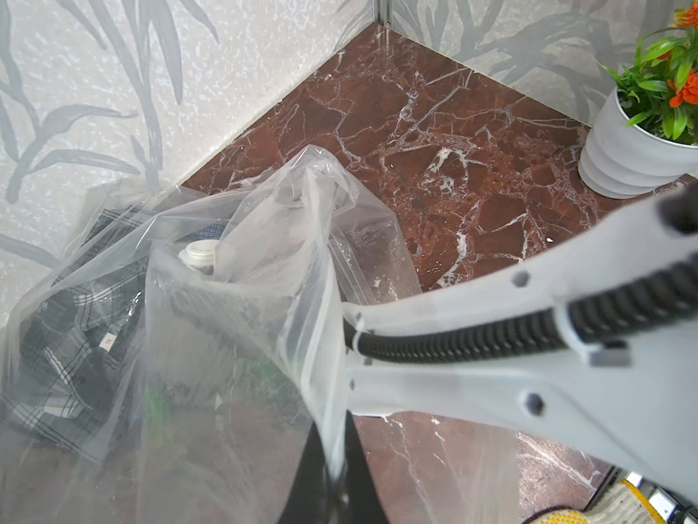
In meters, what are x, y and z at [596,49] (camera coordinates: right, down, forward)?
(0.374, -0.302, 0.455)

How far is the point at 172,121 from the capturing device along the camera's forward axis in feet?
1.63

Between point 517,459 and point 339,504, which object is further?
point 517,459

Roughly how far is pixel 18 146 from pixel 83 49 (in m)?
0.15

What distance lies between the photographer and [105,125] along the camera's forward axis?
0.43 meters

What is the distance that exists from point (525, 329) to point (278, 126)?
56.6cm

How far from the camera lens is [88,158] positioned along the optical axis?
44.1 cm

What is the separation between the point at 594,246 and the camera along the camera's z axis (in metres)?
0.09

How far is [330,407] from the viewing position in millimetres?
93

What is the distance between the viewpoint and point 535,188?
44.5 centimetres

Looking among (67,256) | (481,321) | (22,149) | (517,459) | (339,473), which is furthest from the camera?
(67,256)

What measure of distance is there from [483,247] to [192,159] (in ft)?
1.78

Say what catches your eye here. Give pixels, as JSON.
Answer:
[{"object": "white valve", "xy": [198, 254]}]

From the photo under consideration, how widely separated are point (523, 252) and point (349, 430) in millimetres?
409

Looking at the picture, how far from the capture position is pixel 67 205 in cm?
45.7

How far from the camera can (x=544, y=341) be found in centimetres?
9.3

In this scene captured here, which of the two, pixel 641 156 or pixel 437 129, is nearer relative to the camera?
pixel 641 156

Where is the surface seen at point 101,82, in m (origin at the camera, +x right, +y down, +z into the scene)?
(-0.355, -0.241, 0.402)
